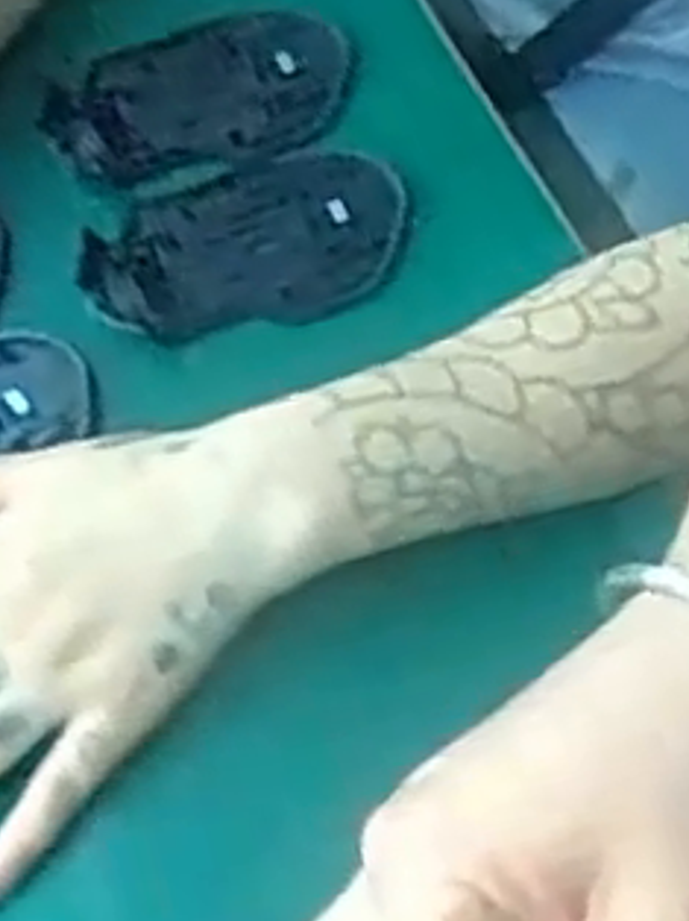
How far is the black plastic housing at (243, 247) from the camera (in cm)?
63.5
